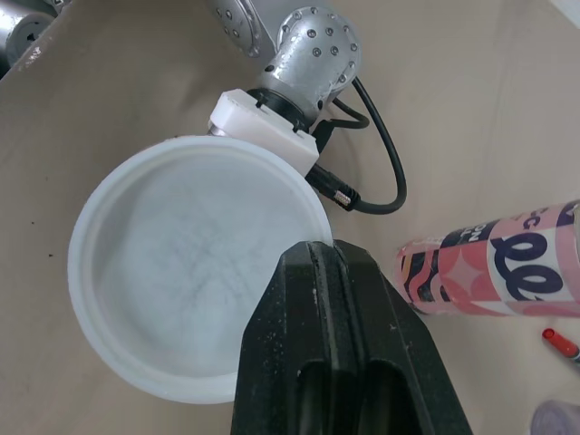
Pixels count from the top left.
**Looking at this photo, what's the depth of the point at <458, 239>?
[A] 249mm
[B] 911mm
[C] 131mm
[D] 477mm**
[A] 249mm

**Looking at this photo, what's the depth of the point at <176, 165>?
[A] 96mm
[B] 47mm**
[A] 96mm

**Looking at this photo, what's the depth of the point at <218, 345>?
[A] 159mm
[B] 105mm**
[B] 105mm

